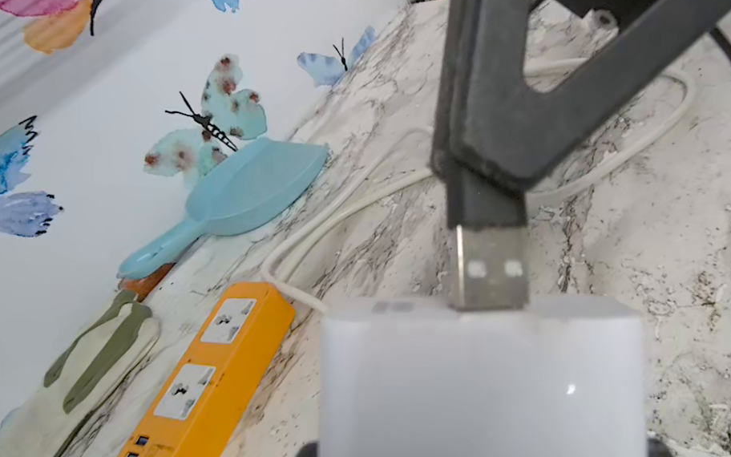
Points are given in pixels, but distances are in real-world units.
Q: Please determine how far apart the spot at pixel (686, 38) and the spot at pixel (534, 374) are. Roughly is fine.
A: Estimated: 2 in.
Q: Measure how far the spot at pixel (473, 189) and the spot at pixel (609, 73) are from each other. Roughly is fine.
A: approx 1 in
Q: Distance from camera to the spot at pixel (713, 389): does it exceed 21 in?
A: No.
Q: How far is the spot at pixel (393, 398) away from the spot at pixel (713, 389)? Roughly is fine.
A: Looks like 10 in.
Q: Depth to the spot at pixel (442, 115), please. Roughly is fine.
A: It's roughly 3 in from the lens.
